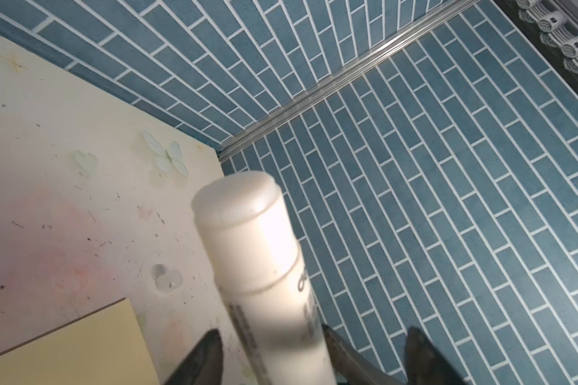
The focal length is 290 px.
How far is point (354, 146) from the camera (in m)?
0.763
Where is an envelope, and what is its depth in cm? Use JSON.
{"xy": [45, 360], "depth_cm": 25.3}
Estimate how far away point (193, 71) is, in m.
0.573
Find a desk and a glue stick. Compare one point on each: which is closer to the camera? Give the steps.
Desk: pixel (1, 161), depth ≈ 29.8 cm
Glue stick: pixel (263, 280), depth ≈ 7.0 cm
Depths: 7.0 < 29.8
Answer: glue stick
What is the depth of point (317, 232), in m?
0.746
